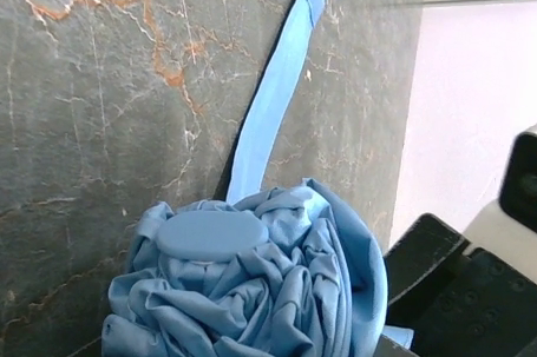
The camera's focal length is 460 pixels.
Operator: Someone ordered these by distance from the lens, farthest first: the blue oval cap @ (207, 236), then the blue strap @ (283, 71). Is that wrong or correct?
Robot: Wrong
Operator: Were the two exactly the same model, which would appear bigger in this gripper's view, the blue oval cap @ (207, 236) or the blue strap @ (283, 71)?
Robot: The blue oval cap
